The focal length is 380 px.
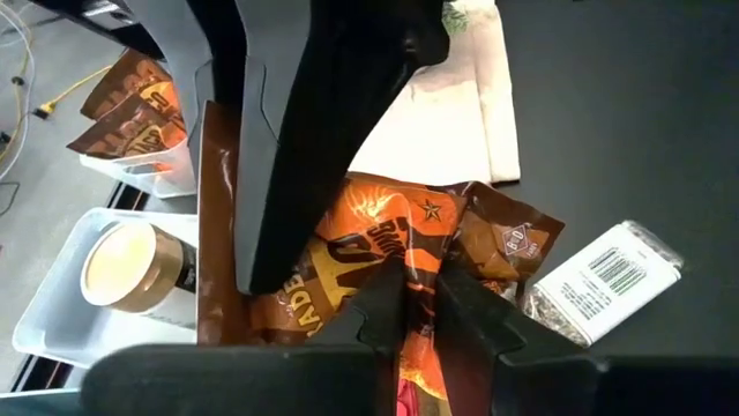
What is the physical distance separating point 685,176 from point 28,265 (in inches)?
96.35

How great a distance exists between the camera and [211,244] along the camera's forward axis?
0.279 feet

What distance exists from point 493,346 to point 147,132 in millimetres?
365

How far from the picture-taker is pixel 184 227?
0.327 meters

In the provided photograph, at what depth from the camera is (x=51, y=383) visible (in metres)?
0.355

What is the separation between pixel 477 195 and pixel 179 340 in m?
0.326

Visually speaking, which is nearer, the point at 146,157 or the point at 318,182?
the point at 318,182

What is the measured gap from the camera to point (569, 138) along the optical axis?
30.5 centimetres

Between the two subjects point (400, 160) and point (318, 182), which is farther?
point (400, 160)

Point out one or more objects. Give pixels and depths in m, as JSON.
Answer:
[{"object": "red-orange packet", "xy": [381, 250], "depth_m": 0.101}]

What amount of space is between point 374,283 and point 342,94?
46 mm

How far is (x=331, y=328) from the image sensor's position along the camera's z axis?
0.216ft

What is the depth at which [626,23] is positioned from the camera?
34.0 centimetres

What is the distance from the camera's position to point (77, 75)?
2548 millimetres

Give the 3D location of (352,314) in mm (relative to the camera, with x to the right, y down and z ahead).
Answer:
(-4, 19, 71)

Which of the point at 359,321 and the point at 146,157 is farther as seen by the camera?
the point at 146,157

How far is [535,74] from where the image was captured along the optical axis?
0.345 m

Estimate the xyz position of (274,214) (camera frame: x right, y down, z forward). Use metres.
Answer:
(-0.022, 0.000, 0.083)
